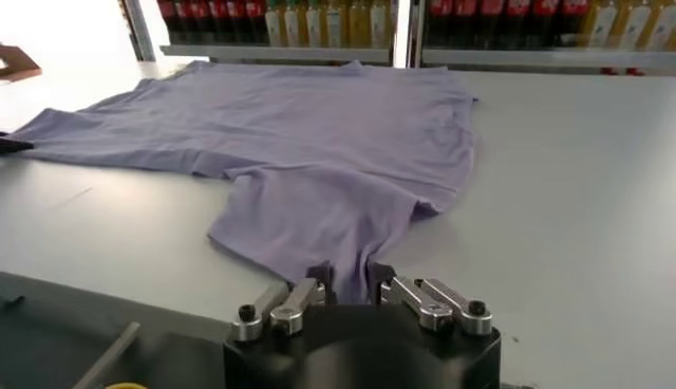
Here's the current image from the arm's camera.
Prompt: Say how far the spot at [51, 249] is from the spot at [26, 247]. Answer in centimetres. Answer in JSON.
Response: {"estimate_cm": 2.3}

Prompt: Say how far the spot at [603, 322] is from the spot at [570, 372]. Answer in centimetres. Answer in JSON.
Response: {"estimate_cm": 4.2}

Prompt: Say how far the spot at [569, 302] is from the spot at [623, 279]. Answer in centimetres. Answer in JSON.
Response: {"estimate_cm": 4.5}

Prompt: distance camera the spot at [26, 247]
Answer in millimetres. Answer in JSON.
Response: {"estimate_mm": 272}

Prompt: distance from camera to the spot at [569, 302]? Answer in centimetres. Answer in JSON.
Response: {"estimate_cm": 21.4}

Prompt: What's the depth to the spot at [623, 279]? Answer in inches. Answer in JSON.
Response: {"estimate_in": 8.9}

